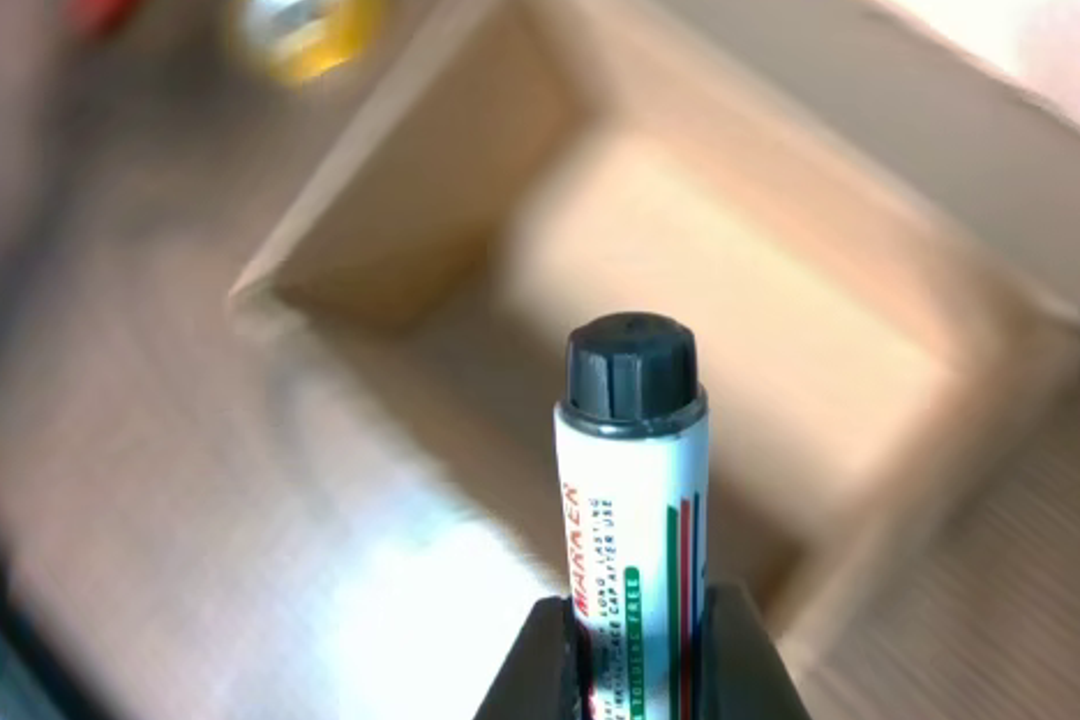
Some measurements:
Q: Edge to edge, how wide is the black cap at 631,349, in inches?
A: 0.5 inches.
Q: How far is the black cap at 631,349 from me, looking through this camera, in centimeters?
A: 6.9 centimeters.
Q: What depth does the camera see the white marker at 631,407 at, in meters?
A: 0.069 meters.
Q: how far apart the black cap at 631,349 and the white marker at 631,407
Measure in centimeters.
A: 0.5 centimeters.
